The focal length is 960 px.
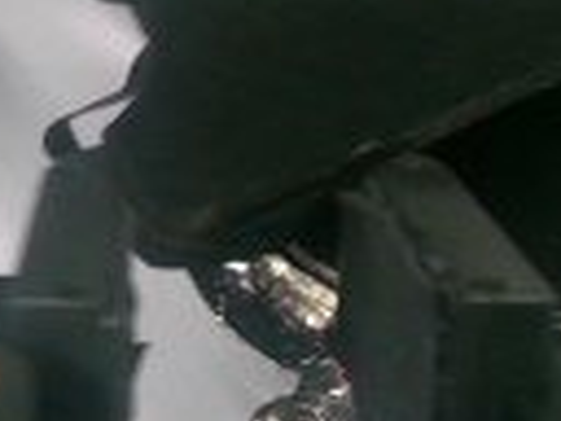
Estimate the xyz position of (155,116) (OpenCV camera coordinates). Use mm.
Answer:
(-13, -10, 95)

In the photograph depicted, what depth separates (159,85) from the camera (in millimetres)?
104

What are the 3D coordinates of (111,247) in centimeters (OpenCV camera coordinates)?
(-1.5, 0.3, 8.1)

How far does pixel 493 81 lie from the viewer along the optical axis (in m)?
0.12

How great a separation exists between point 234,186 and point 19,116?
104 millimetres

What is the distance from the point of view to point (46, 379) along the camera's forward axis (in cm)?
7.3

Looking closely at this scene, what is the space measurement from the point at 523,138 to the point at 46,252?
80 mm

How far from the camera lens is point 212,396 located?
0.476 feet

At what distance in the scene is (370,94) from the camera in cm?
11.5

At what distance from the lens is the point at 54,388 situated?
7.3 cm

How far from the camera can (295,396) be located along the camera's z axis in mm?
134

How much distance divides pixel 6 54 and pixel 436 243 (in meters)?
0.14

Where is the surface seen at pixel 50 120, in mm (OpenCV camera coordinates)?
(-45, -17, 181)

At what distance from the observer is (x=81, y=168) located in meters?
0.10

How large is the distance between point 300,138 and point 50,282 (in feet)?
0.11

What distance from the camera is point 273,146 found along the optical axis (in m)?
0.10

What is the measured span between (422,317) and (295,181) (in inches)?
0.82
